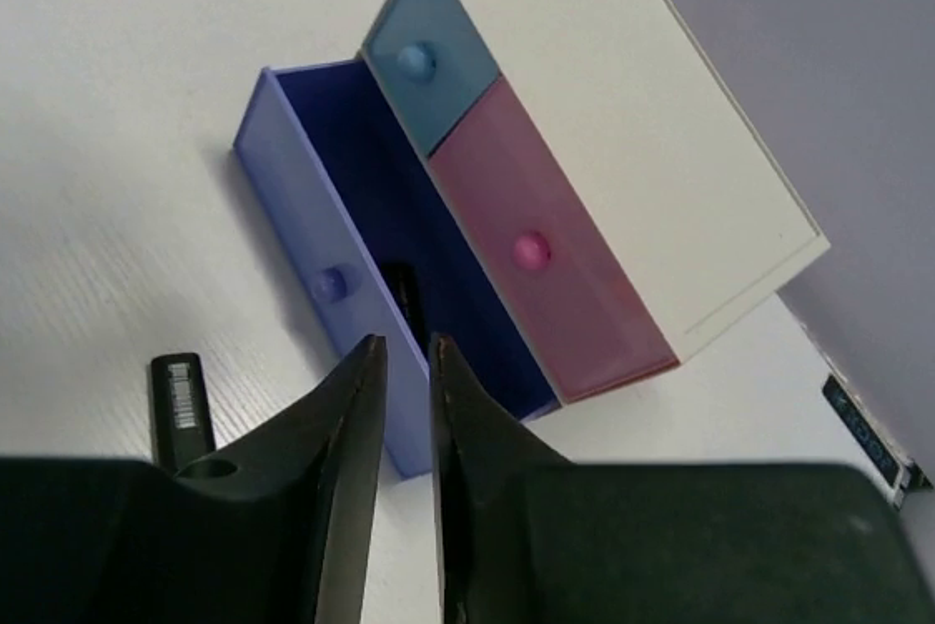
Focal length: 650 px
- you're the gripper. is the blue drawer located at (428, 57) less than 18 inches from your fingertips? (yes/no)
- Yes
